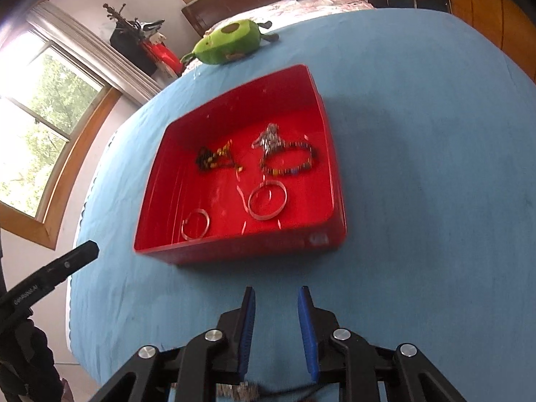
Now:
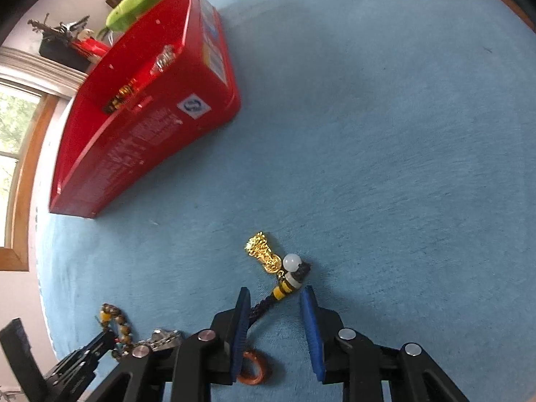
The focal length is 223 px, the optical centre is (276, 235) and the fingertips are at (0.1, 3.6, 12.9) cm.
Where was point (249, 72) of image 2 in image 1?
[355, 202]
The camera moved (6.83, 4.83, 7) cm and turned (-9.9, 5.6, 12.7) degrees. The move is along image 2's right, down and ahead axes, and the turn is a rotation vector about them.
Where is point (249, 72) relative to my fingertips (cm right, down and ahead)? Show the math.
In image 1: (355, 202)
Lens distortion: too large to triangulate
Depth ≈ 14.3 cm
Right of the camera ≈ -2.1 cm
Down from the camera ≈ -13.1 cm
From the fingertips = (right, down, depth) − fingertips = (-2.1, -13.1, 14.3) − (0.1, 3.6, 12.9) = (-2.2, -16.7, 1.4) cm
Between the fingers? no
